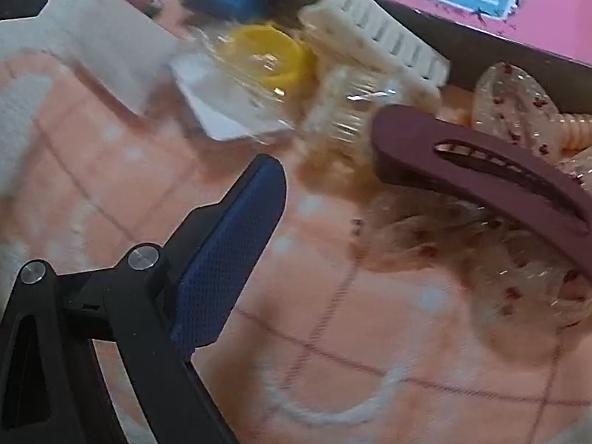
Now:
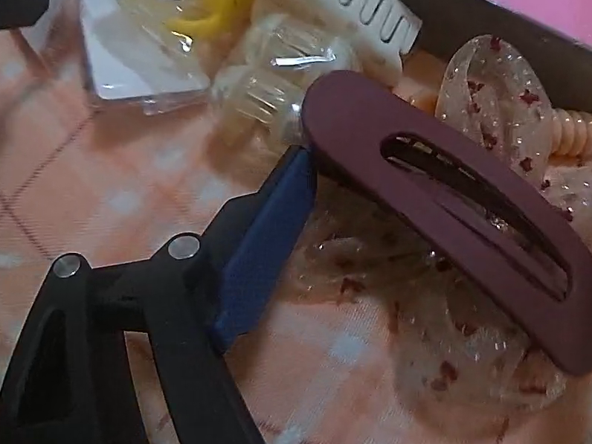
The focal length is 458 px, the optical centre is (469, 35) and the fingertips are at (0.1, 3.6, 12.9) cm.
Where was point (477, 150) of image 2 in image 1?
[506, 145]
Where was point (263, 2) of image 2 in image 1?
[326, 59]
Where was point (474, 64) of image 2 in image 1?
[494, 85]
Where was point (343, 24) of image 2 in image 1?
[394, 68]
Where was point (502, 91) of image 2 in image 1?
[518, 103]
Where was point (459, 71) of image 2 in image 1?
[485, 90]
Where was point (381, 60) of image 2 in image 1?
[424, 93]
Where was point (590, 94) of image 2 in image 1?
[588, 99]
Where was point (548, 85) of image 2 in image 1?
[553, 95]
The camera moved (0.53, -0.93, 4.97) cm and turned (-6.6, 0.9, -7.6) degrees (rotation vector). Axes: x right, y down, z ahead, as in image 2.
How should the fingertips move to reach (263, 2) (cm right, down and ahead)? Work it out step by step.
Same point in image 1: (326, 59)
Lens distortion: too large to triangulate
Estimated depth: about 14.1 cm
Right of the camera: about -6.8 cm
Down from the camera: about -1.1 cm
Offset = (right, down, depth) - fingertips = (-6.8, -1.1, 14.1) - (0.1, 3.6, 12.9) = (-6.9, -4.7, 1.2) cm
Would the fingertips close on that exact spot? no
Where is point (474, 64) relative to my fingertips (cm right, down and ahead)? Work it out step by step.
Same point in image 1: (494, 85)
Lens distortion: small
Corrected for the turn = (494, 85) rotated by (6.6, -0.9, 7.6) degrees = (483, 35)
Disparity in y = 35 - 64 = -29 px
Pixels from centre = 35 - 35 = 0 px
Depth = (focal length * move down - pixels from centre * move ahead) / disparity = (458 * (-0.93) - 0 * 4.97) / (-29) = (-425.94 - 0) / (-29) = -425.94 / (-29) = 14.7 cm
Right of the camera = (x - centre x) * depth / focal length = (474 - 469) * 14.7 / 458 = 0.2 cm
Down from the camera = (y - centre y) * depth / focal length = (64 - 35) * 14.7 / 458 = 0.9 cm
Offset = (right, down, depth) - fingertips = (0.2, 0.9, 14.7) - (0.1, 3.6, 12.9) = (0.1, -2.7, 1.8) cm
Would the fingertips close on that exact spot? no
